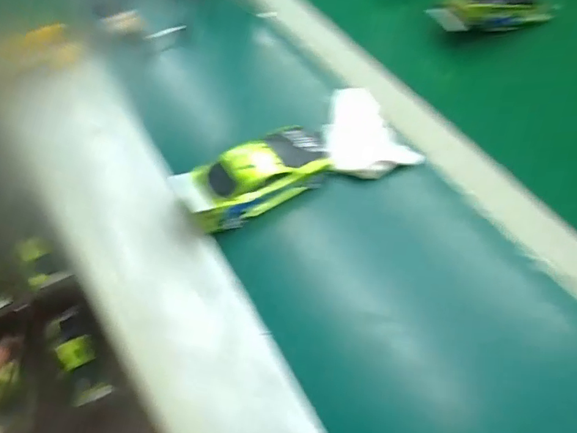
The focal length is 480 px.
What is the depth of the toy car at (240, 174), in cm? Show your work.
Edge pixels: (186, 208), (324, 144)
Actual size ≈ 12.2 cm
Size in pixels = √((324 − 186)² + (208 − 144)²) = 152 px
Depth = focal length × actual size / size in pixels = 480 × 12.2 / 152 = 38.5 cm
